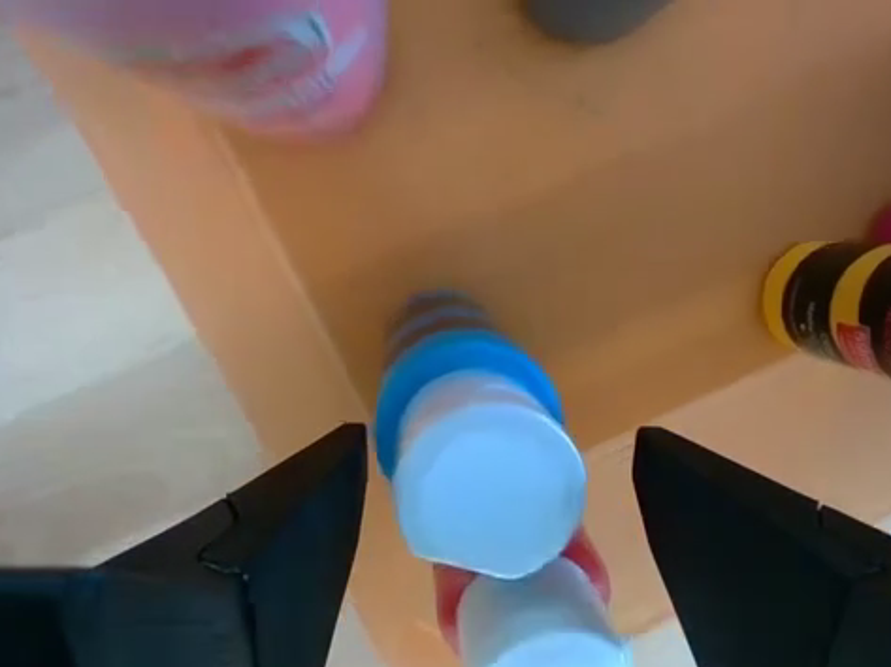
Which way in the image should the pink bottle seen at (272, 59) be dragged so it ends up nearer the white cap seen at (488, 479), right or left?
right
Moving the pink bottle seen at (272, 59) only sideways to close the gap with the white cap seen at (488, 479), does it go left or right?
right
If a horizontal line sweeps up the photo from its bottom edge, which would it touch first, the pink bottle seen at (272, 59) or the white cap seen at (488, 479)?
the white cap
